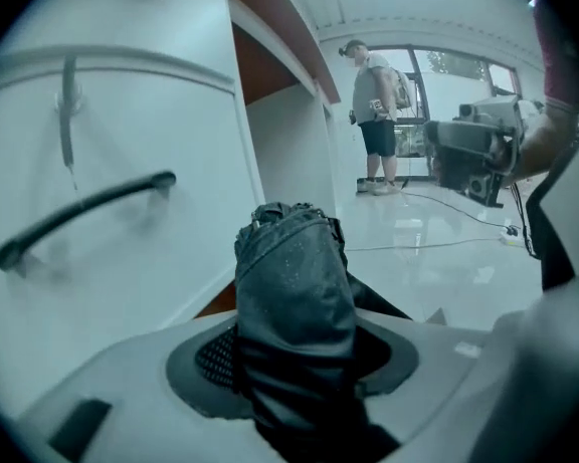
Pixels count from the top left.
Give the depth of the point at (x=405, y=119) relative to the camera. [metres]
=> Estimated at 1.917 m.
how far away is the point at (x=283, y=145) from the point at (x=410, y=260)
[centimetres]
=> Straight line: 69.5 cm.
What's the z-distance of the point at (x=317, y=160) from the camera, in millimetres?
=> That's 603 mm.
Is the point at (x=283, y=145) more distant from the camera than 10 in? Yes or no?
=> Yes
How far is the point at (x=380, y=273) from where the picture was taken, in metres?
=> I'd estimate 0.459 m.
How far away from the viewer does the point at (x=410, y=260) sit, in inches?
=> The point at (x=410, y=260) sits about 18.6 in away.
